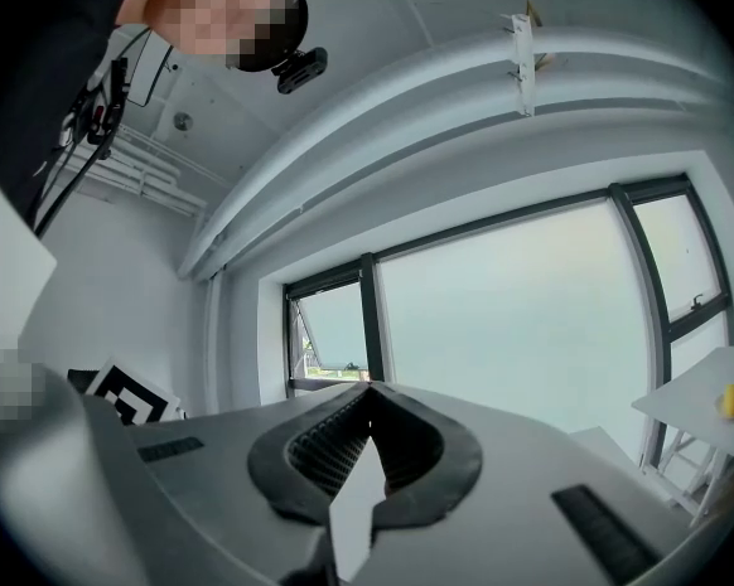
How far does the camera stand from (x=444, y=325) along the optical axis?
1.05m

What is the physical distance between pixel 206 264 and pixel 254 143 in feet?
4.59

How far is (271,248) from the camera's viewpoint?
146.2 cm

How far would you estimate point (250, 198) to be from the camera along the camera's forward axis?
2.888 feet

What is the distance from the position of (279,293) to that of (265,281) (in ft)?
0.55

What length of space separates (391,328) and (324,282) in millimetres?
636

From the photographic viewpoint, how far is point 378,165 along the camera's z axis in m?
0.85

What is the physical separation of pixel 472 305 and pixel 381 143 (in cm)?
93.6

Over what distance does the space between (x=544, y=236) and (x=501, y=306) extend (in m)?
0.49

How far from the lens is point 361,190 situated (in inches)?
40.25

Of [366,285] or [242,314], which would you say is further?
[242,314]

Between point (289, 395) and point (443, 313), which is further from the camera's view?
point (289, 395)

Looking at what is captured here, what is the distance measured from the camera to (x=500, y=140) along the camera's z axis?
66.6 centimetres

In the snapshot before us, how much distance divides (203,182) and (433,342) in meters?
3.02

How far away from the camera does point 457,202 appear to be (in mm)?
801

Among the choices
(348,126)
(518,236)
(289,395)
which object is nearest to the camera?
(518,236)

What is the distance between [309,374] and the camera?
1649 millimetres

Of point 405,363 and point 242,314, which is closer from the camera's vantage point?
point 405,363

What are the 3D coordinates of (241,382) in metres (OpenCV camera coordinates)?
(-1.122, 0.811, 1.459)

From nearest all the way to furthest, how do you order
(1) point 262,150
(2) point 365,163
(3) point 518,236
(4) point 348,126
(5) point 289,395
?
(2) point 365,163
(3) point 518,236
(4) point 348,126
(5) point 289,395
(1) point 262,150

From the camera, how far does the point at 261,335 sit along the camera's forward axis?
1418 millimetres

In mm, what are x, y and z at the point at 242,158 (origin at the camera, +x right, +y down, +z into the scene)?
(-1461, -1562, 1708)

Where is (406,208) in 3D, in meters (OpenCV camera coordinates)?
(0.199, -0.422, 0.892)
